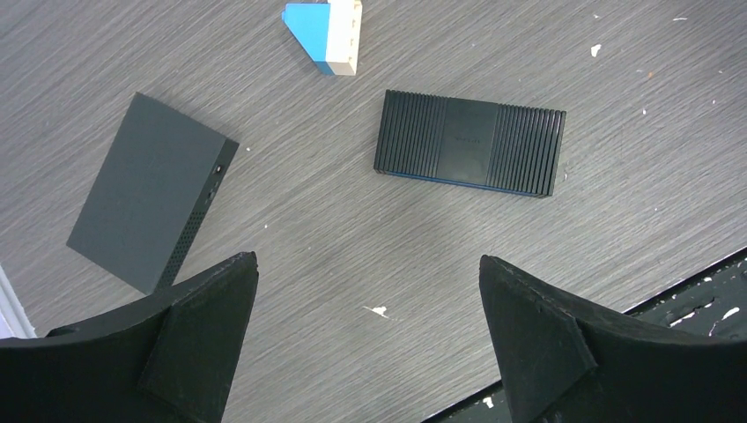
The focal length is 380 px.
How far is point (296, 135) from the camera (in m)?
0.343
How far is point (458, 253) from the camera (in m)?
0.321
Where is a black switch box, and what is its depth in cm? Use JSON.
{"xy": [164, 167], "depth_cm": 33.5}
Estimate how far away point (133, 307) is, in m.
0.089
